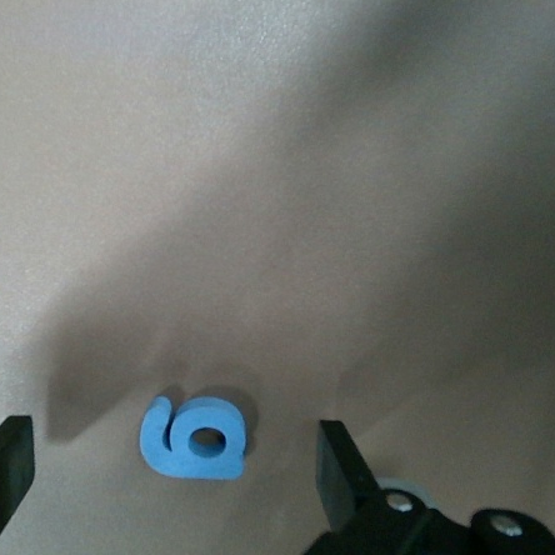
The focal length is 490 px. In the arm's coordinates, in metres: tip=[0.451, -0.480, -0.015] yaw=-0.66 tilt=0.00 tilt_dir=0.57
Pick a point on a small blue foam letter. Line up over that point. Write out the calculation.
Small blue foam letter: pixel (173, 454)
Where the gripper would land: (176, 443)
Error right in the image ≈ 0.000 m
Error up in the image ≈ 0.004 m
Image right, in the arm's axes = (cos(yaw), sin(yaw)) = (cos(-0.66), sin(-0.66)) = (0.790, -0.613)
Image up, in the arm's axes = (-sin(yaw), cos(yaw)) = (0.613, 0.790)
Move = error right × image right + error up × image up = 0.000 × (0.790, -0.613) + 0.004 × (0.613, 0.790) = (0.002, 0.003) m
Target = tip + move = (0.451, -0.480) + (0.002, 0.003) = (0.453, -0.477) m
Length of the move = √(0.002² + 0.003²) = 0.004 m
Lined up to begin with (within 0.02 m)? 0.004 < 0.02, so yes
